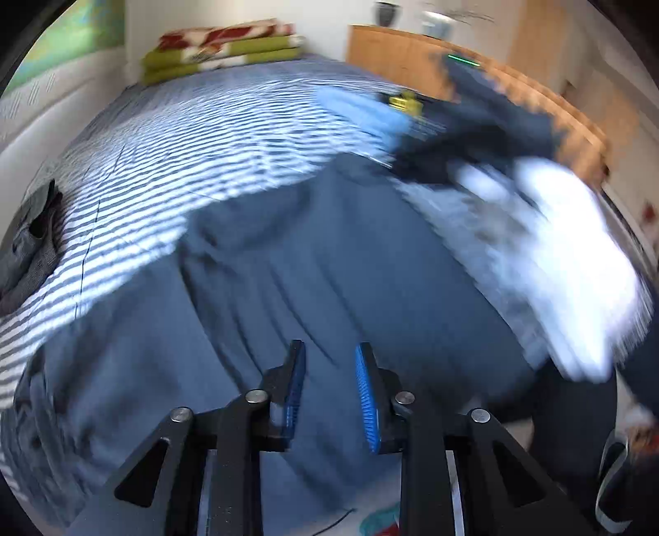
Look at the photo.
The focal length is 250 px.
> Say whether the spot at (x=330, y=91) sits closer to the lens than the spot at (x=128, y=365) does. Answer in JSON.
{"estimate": false}
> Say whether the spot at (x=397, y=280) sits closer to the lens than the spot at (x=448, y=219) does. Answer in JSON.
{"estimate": true}
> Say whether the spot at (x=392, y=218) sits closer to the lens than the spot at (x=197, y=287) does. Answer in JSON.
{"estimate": false}
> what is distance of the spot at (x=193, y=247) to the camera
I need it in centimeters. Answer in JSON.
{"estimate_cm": 18.7}
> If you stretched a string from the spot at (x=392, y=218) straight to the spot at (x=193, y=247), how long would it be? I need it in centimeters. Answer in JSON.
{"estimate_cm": 16.9}
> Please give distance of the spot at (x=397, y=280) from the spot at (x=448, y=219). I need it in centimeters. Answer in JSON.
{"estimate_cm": 10.4}
